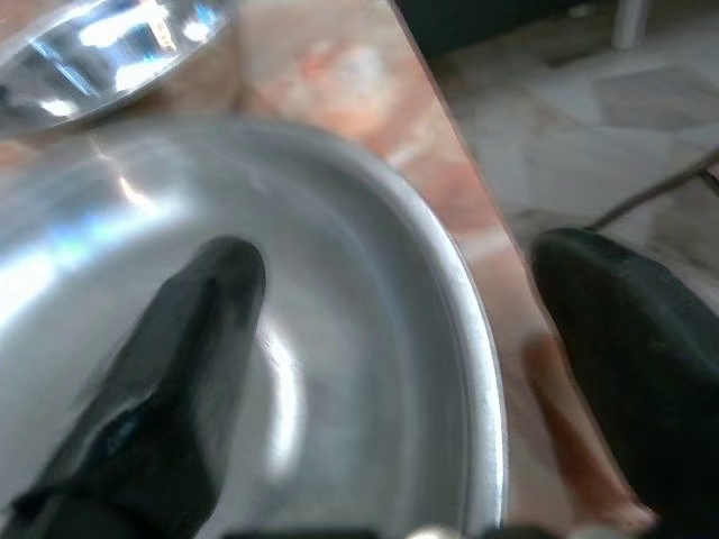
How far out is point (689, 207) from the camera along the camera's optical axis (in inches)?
36.93

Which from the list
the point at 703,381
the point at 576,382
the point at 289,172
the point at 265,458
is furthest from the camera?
the point at 289,172

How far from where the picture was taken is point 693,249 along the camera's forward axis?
88.3 centimetres

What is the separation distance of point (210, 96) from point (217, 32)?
0.084 ft

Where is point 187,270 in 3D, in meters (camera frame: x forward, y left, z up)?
(0.080, 0.030, -0.001)

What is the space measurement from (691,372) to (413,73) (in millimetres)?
162

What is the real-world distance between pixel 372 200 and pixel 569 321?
0.056 meters

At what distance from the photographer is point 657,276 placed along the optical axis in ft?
0.235

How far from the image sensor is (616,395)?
0.240 ft

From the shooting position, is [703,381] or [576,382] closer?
[703,381]

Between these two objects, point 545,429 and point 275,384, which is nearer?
point 545,429

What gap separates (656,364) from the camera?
0.209 ft

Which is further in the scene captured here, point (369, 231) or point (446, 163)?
point (446, 163)

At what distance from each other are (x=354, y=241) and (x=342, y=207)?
1.1 centimetres

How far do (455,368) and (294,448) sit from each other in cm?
4.8

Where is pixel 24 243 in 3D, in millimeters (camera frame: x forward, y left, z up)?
(158, 117, 8)

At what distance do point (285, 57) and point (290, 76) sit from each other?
2.1cm

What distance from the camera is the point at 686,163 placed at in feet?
3.288

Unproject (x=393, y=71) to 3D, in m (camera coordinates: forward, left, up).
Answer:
(0.195, -0.015, 0.084)

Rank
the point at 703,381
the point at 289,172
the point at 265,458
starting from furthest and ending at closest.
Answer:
the point at 289,172 > the point at 265,458 > the point at 703,381

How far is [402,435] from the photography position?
0.316 ft

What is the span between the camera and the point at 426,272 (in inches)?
4.00

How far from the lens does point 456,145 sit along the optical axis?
154 millimetres
